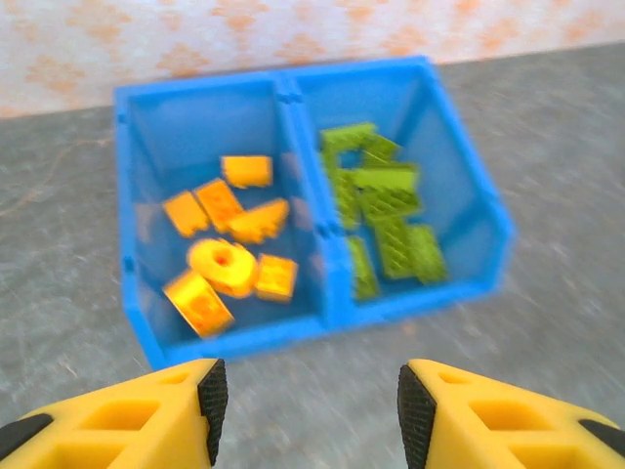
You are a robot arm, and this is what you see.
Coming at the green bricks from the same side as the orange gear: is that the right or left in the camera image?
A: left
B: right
A
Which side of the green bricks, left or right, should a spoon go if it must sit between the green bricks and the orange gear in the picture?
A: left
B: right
A
